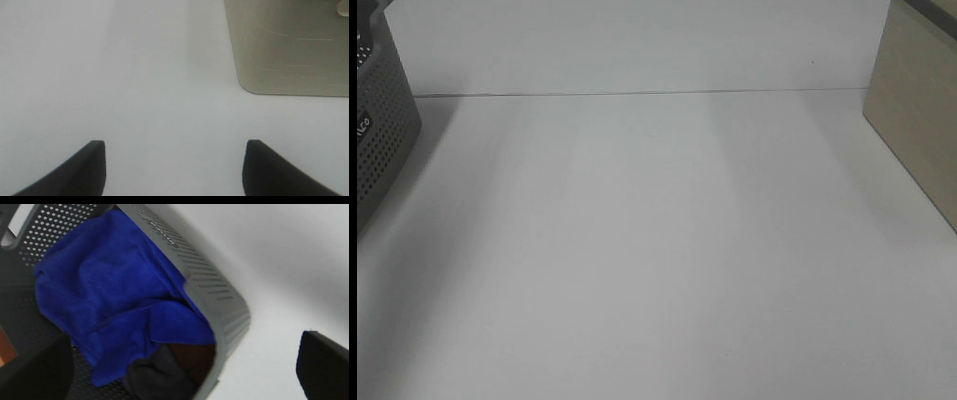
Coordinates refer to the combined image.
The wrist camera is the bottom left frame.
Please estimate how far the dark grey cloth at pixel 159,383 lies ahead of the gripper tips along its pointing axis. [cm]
That'd be 24.4 cm.
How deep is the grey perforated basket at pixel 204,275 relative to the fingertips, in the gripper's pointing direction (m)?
0.246 m more.
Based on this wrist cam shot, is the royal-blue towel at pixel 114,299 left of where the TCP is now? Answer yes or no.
yes
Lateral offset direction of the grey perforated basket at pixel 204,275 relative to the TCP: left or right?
It's right for the grey perforated basket at pixel 204,275.
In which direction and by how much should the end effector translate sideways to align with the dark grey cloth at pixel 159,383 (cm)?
3.4 cm to the left or so.
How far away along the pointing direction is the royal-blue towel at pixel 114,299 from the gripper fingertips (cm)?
That'd be 31.7 cm.
